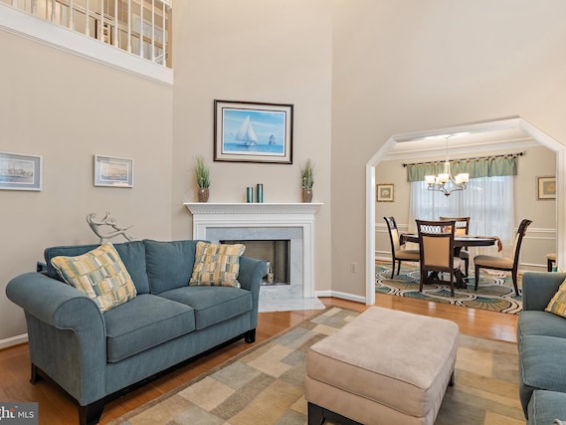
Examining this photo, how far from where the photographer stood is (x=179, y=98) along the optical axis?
388cm

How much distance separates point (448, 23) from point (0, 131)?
4.40 m

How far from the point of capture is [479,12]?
10.6ft

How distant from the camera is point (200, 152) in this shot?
3.93 metres

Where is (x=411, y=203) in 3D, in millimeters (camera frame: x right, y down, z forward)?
(2898, -203, 7165)

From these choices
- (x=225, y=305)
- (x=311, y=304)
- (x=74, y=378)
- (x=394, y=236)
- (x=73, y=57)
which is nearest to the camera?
(x=74, y=378)

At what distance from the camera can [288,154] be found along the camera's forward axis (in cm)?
415

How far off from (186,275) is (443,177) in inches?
177

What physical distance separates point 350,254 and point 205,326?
2.29 m

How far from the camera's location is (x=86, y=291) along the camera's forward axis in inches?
79.0

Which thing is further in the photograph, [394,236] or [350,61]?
[394,236]

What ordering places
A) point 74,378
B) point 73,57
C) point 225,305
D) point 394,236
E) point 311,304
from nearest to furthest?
point 74,378 < point 225,305 < point 73,57 < point 311,304 < point 394,236

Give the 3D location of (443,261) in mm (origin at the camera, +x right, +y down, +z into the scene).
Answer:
(2199, 668, 4351)

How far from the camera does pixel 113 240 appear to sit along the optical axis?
3470mm

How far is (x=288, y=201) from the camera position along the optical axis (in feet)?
13.6

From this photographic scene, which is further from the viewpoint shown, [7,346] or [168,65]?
[168,65]

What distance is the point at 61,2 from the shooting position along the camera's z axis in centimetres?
368

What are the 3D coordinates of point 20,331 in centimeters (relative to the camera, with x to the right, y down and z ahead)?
(-229, 104, 282)

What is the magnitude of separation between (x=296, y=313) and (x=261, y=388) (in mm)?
1529

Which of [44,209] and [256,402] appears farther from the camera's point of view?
[44,209]

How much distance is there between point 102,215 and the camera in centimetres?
331

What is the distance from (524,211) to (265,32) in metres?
5.54

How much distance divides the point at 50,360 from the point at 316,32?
436 centimetres
